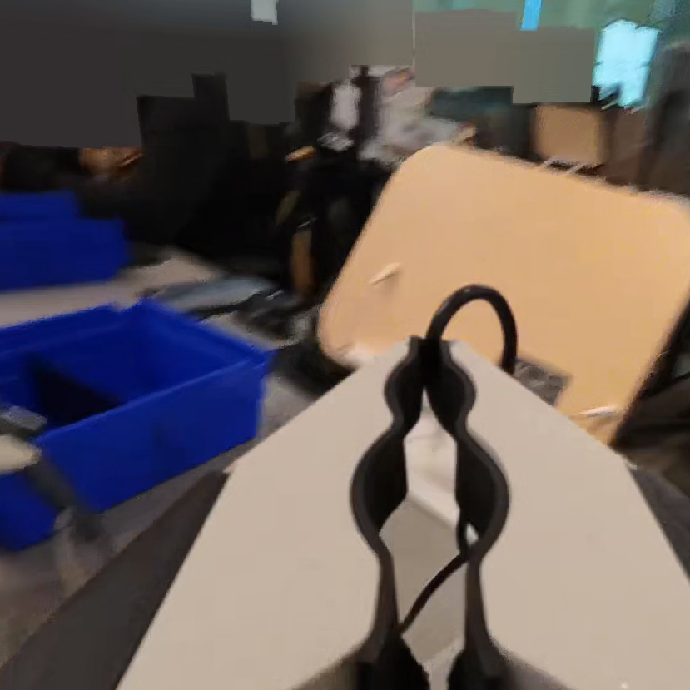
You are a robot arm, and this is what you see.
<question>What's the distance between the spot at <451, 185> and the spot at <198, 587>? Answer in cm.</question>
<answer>62.7cm</answer>
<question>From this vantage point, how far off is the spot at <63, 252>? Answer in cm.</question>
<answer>117.6cm</answer>
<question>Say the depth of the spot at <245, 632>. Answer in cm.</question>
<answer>7.2cm</answer>
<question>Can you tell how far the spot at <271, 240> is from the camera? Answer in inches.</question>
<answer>67.6in</answer>
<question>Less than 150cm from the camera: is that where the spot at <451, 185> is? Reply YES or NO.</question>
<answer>YES</answer>
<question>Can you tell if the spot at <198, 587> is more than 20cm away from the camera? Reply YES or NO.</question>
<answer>NO</answer>
